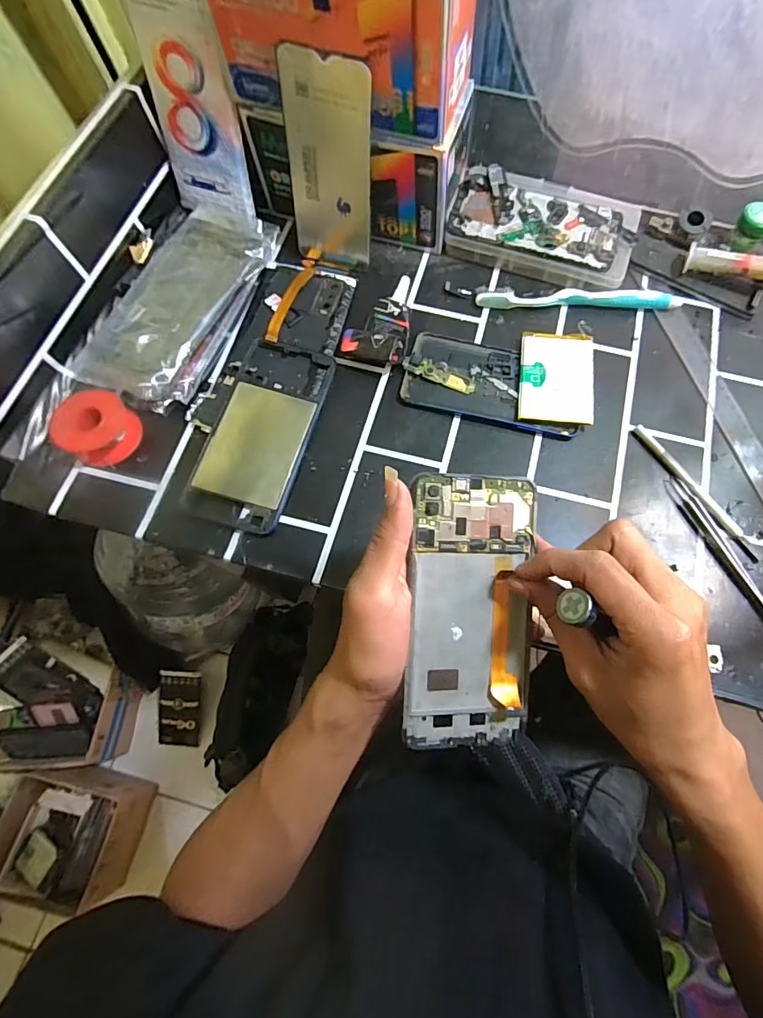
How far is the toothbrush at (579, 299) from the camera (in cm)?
43.6
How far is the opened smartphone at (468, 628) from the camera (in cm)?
26.2
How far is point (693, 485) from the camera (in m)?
0.381
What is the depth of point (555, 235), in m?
0.439
